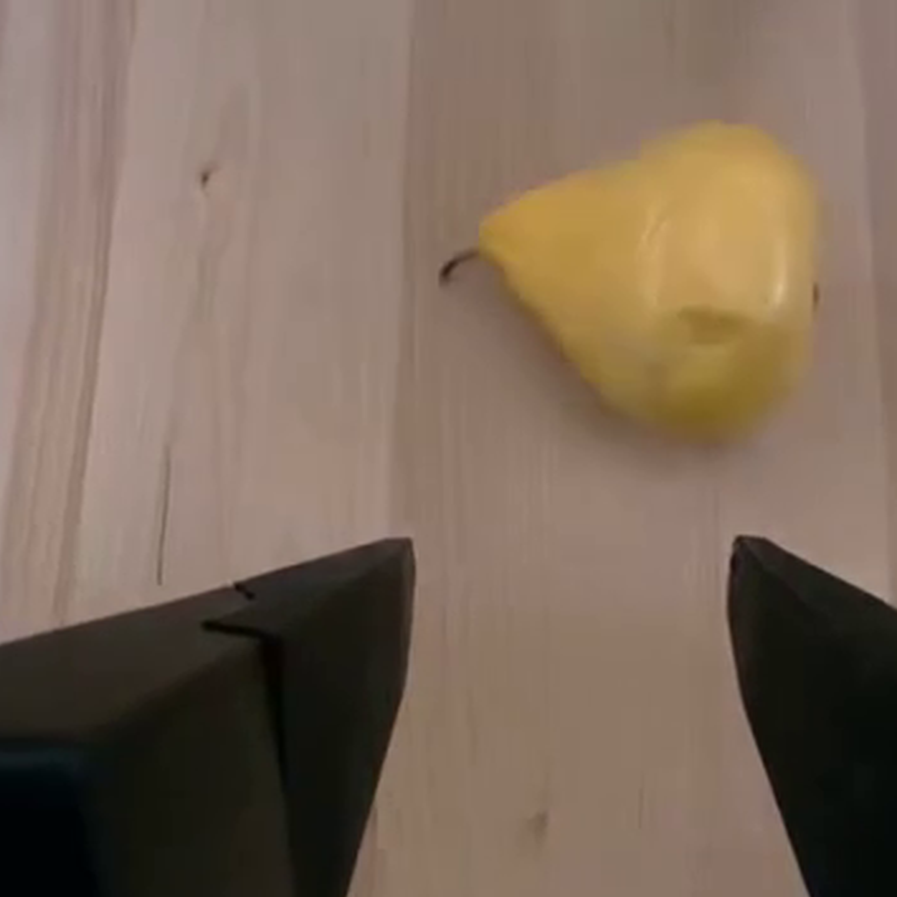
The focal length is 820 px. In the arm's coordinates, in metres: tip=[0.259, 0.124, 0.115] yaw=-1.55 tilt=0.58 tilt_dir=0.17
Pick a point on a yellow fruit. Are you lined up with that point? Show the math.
Yellow fruit: pixel (649, 252)
Where the gripper would land: (560, 614)
Error right in the picture ~ 0.023 m
Error up in the picture ~ 0.083 m
Picture right, in the arm's axes = (cos(yaw), sin(yaw)) = (cos(-1.55), sin(-1.55)) = (0.021, -1.000)
Picture up, in the arm's axes = (-sin(yaw), cos(yaw)) = (1.000, 0.021)
Move = error right * picture right + error up * picture up = 0.023 * (0.021, -1.000) + 0.083 * (1.000, 0.021) = (0.083, -0.021) m
Goal = tip + move = (0.259, 0.124) + (0.083, -0.021) = (0.342, 0.103) m
Distance to move = sqrt(0.083**2 + (-0.021)**2) = 0.086 m
Lined up (within 0.02 m)? 0.086 >= 0.02, so no
